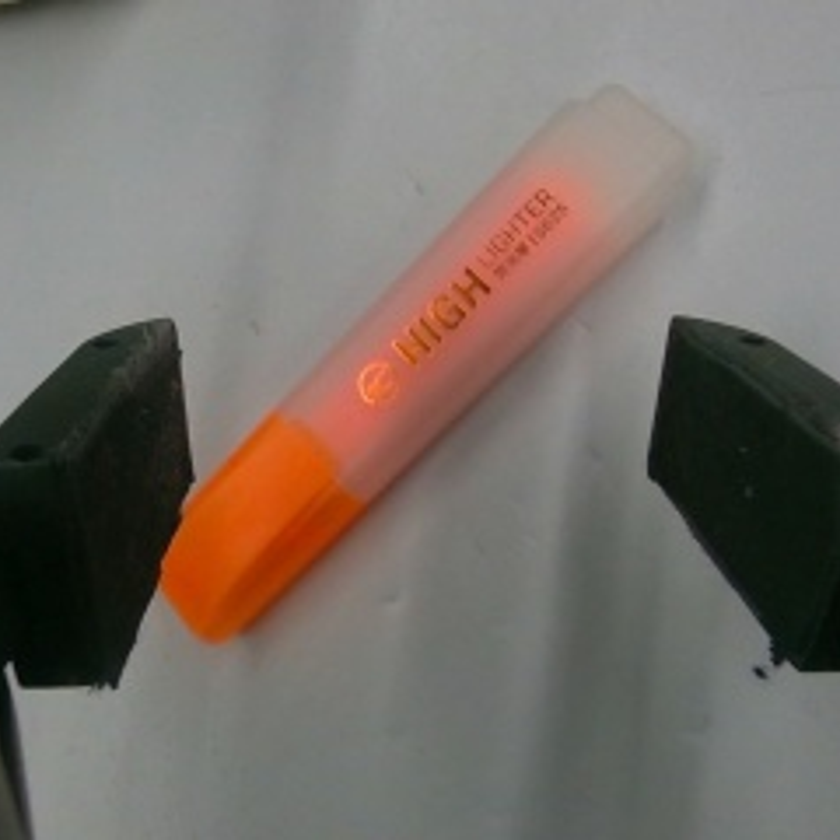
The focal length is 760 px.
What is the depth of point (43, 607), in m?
0.077
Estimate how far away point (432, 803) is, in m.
0.136
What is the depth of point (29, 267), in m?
0.175
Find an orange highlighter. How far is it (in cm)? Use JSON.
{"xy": [575, 201], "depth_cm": 12.6}
